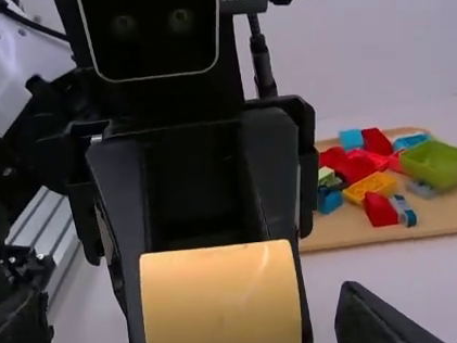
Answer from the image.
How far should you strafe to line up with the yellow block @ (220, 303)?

right 0.6 cm

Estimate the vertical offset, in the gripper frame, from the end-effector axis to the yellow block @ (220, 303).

up 0.5 cm

